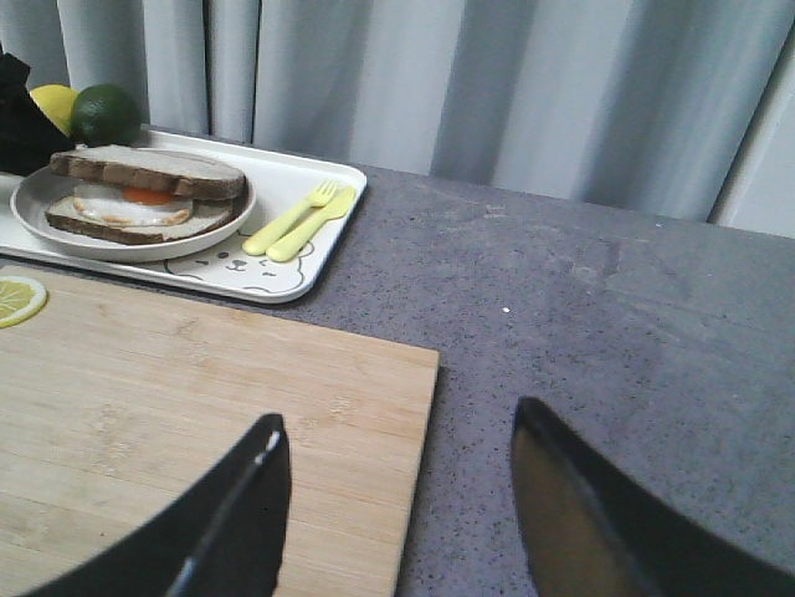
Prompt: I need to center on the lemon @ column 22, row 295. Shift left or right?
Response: Left

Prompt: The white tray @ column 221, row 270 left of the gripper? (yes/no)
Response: Yes

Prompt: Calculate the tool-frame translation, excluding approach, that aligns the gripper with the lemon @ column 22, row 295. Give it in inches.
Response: 10.1 in left / 3.3 in down

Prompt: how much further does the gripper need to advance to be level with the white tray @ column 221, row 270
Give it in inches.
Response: About 14.8 in

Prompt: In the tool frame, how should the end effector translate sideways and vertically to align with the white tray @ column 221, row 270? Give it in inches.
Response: 5.8 in left / 3.7 in down

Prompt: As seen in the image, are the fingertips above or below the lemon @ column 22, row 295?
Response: Below

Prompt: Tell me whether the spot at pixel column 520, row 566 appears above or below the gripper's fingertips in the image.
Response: Below

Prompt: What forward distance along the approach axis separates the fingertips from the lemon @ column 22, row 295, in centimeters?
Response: About 29.1 cm

